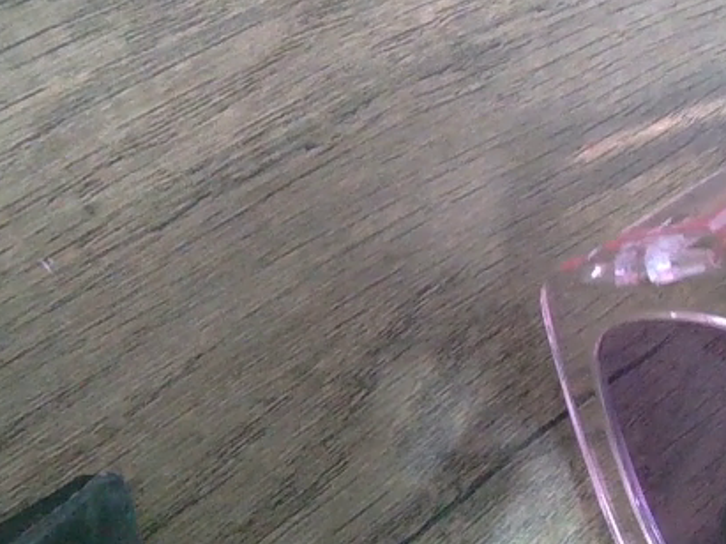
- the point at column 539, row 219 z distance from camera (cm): 12
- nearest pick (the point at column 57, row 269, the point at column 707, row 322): point at column 57, row 269
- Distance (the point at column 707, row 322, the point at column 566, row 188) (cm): 4
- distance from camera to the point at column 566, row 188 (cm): 12
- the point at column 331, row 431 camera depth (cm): 11
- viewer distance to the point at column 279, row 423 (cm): 11
